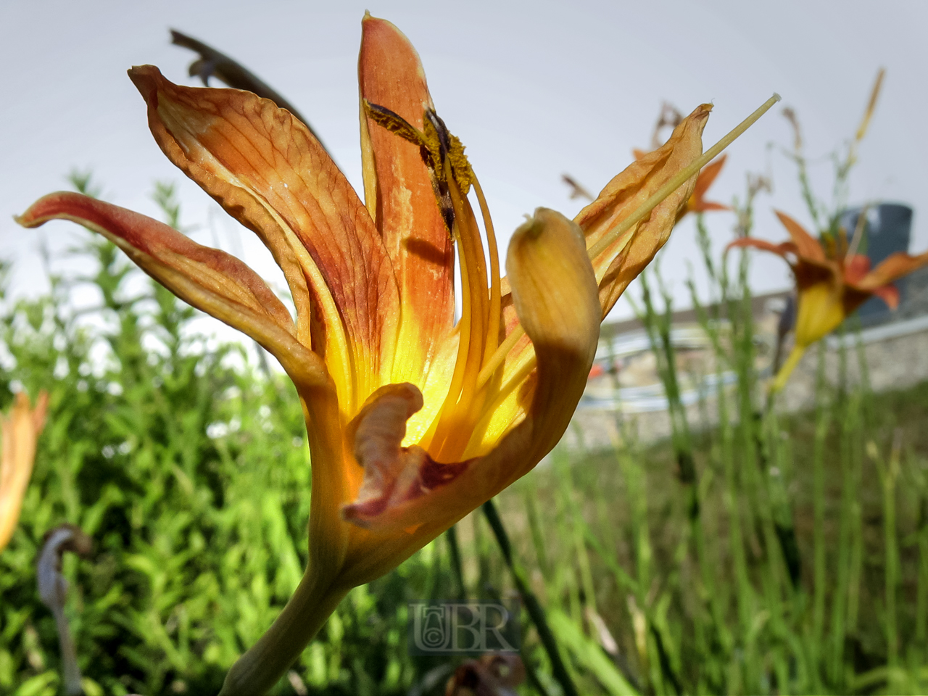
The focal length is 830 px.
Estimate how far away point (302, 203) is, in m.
0.146
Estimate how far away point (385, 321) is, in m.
0.156
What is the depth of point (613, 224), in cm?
14.7
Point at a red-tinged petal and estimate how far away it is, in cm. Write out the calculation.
Pixel: (406, 195)
Opposite edges: (380, 19), (420, 384)
Size in the image = √((420 − 380)² + (384 − 19)²) = 367 px
True size ≈ 7.0 cm
Depth = focal length × true size / size in the image = 830 × 7.0 / 367 = 15.8 cm
